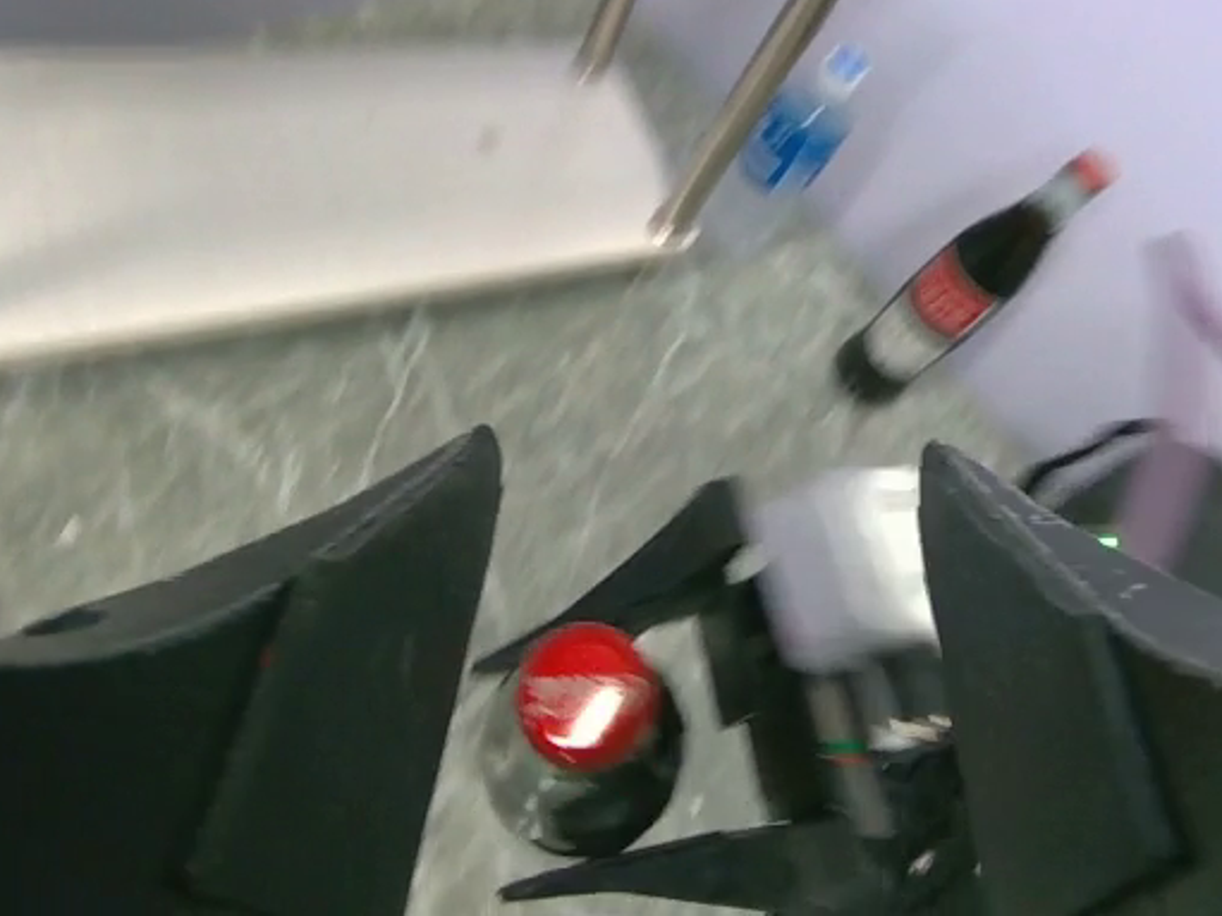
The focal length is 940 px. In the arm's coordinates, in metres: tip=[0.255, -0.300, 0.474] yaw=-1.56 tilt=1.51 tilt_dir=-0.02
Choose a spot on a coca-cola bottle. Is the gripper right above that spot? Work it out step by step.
Coca-cola bottle: pixel (587, 730)
Where the gripper would land: (354, 836)
Offset right in the image ≈ 0.006 m
Offset up in the image ≈ -0.027 m (as if seen from straight overhead; perspective puts the point's pixel above the landing spot)
Image right, in the arm's axes = (cos(yaw), sin(yaw)) = (cos(-1.56), sin(-1.56)) = (0.011, -1.000)
Image up, in the arm's axes = (-sin(yaw), cos(yaw)) = (1.000, 0.011)
Move = offset right × image right + offset up × image up = 0.006 × (0.011, -1.000) + (-0.027) × (1.000, 0.011) = (-0.027, -0.006) m
Goal = tip + move = (0.255, -0.300) + (-0.027, -0.006) = (0.228, -0.306) m
Distance to move = √((-0.027)² + (-0.006)²) = 0.028 m
Lined up (within 0.02 m)? 0.028 ≥ 0.02, so no
